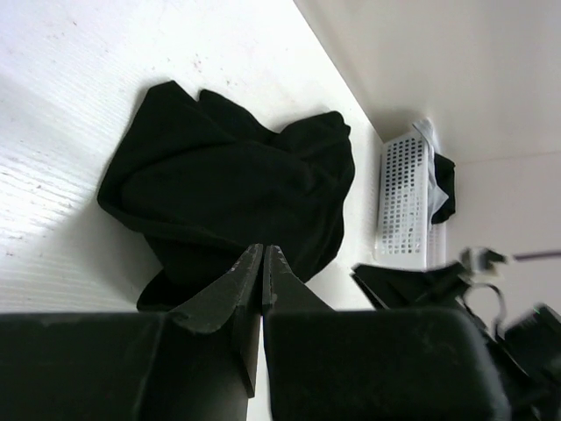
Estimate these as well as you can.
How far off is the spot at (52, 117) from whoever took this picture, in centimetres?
About 21.4 centimetres.
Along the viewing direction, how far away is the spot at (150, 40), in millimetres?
Roughly 277 millimetres.
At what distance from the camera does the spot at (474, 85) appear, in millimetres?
Around 613 millimetres.
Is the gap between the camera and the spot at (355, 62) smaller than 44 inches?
Yes
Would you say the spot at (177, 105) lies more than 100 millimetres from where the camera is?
Yes
